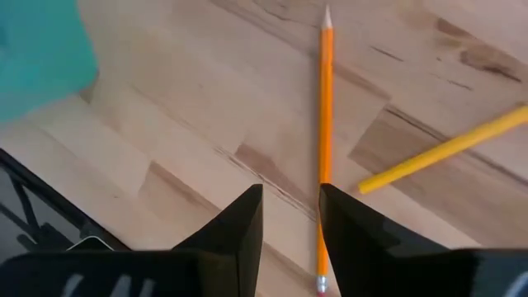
Q: Does a tool sliding straight from the yellow-orange pencil at column 445, row 150 to the orange pencil at column 326, row 124 move toward the image's right edge?
A: No.
Q: If the yellow-orange pencil at column 445, row 150 must leave the photo by the nearest side, which way does it travel, left or right?
A: Right.
